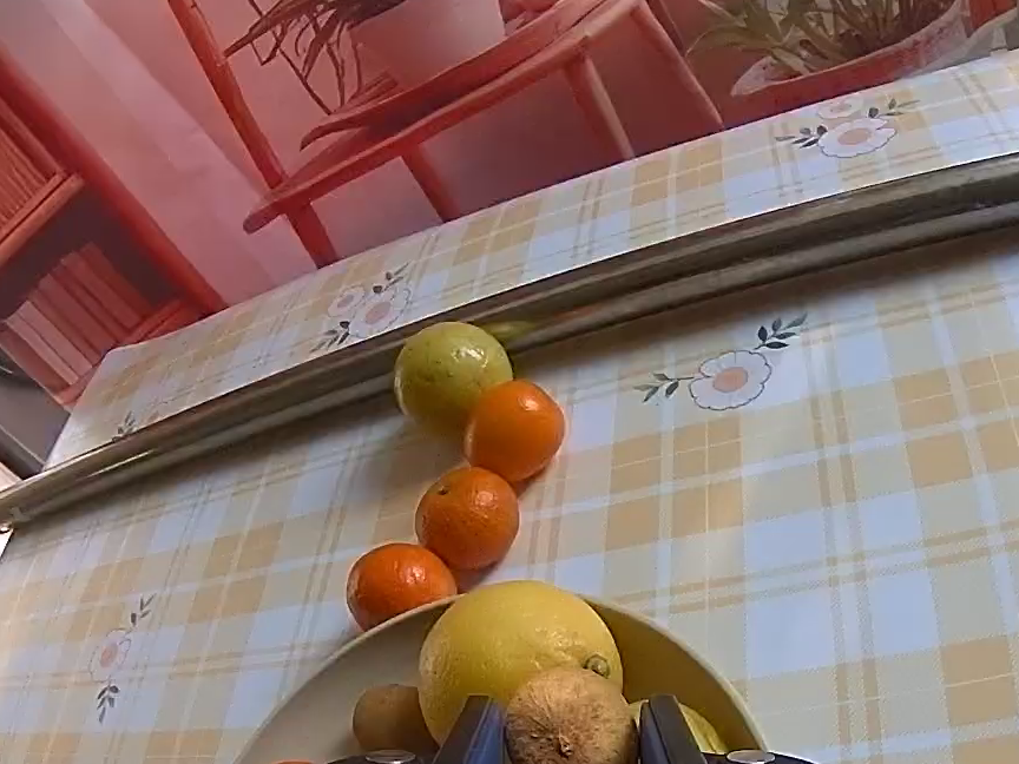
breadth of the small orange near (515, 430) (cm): 3.4
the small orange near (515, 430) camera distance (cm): 31.6
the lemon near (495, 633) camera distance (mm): 223
